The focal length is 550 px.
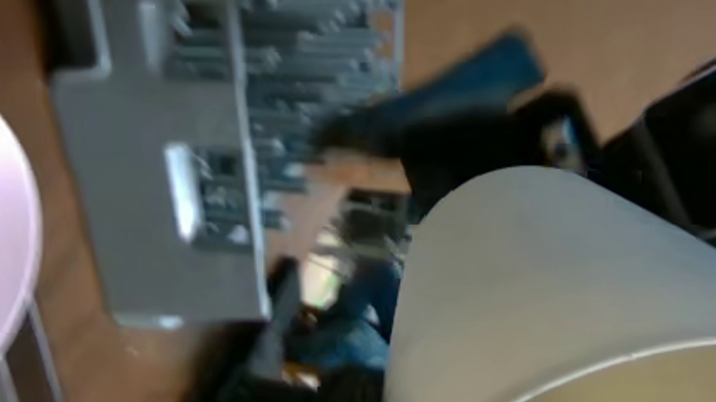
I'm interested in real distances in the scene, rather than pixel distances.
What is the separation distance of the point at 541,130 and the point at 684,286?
0.418 ft

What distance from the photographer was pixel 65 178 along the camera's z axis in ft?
0.968

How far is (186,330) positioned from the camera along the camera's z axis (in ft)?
1.427

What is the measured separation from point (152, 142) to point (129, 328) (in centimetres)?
14.4

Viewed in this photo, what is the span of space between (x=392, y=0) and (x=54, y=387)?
0.582 metres

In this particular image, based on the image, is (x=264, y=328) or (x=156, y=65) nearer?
(x=156, y=65)

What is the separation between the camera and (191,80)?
10.43 inches

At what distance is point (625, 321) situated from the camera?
6.5 centimetres

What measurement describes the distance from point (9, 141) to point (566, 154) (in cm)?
19.6

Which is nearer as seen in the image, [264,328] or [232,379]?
[232,379]

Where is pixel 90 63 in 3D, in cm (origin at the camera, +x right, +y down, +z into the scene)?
(-13.0, -6.7, 27.0)

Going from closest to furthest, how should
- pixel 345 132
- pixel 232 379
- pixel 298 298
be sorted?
pixel 345 132 → pixel 232 379 → pixel 298 298

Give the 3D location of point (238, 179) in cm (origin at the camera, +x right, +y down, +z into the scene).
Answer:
(-6.1, -1.1, 28.6)

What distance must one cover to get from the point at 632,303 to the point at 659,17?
88.7 cm

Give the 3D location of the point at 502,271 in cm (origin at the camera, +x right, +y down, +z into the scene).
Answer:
(2.4, 1.2, 9.0)

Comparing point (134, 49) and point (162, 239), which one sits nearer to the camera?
point (134, 49)

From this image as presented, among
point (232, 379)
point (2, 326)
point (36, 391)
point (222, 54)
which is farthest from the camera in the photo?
point (232, 379)

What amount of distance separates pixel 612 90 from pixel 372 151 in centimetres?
78.0

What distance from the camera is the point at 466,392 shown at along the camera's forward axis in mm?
68

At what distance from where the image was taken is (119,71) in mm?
269

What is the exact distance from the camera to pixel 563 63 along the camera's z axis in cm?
84.2

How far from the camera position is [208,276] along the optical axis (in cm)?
31.5

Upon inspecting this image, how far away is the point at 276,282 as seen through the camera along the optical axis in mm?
617
